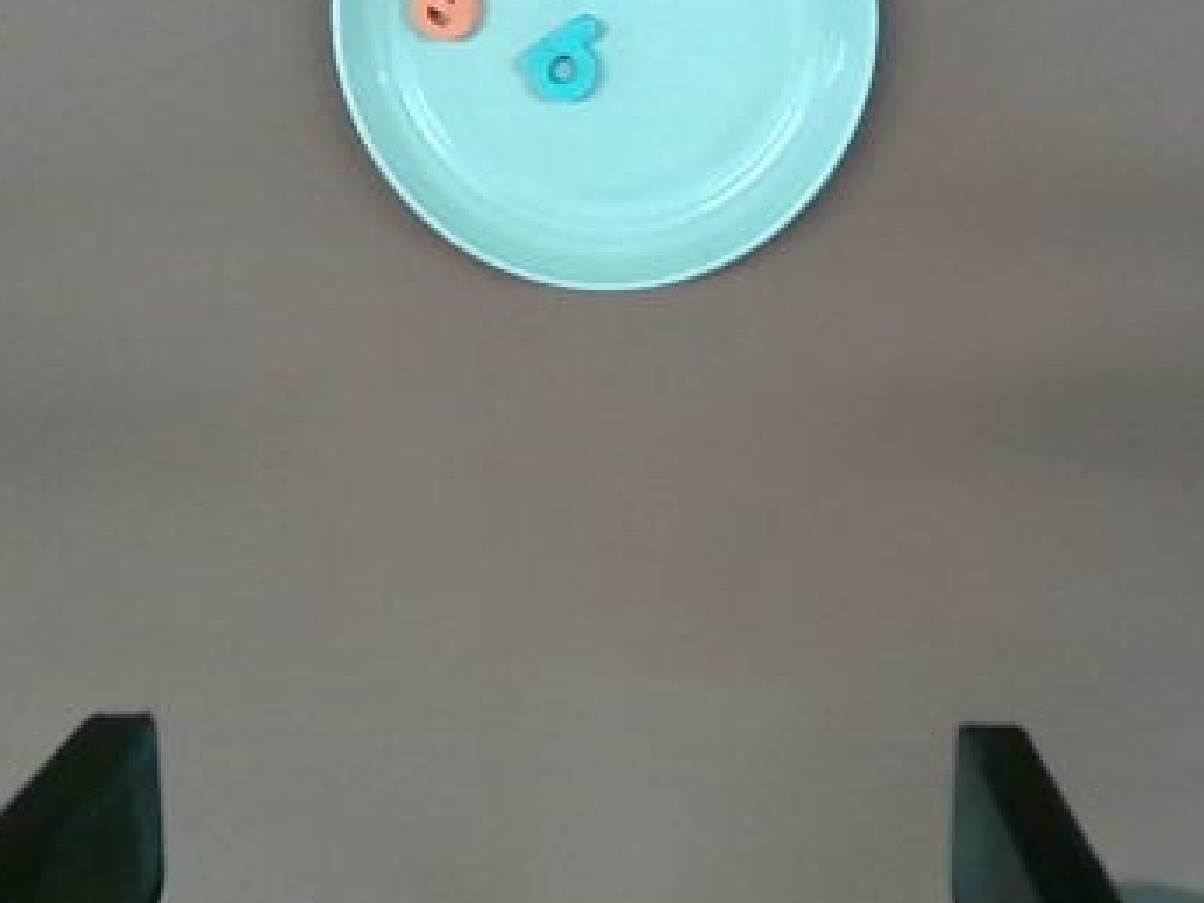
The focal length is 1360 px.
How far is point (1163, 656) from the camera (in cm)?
58.1
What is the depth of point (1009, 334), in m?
0.545
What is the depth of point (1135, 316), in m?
0.541
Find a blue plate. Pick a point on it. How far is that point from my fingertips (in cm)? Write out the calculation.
Where the fingertips would meet: at (570, 754), depth ~ 16.4 cm
Blue plate: at (726, 47), depth ~ 51.3 cm
Ahead = object depth - fingertip depth = 51.3 - 16.4 = 34.9 cm
Right of the fingertips ~ 3.6 cm
Down from the fingertips ~ -14.1 cm
Distance = sqrt(ahead**2 + right**2 + down**2) = sqrt(34.9**2 + 3.6**2 + (-14.1)**2) = 37.8 cm
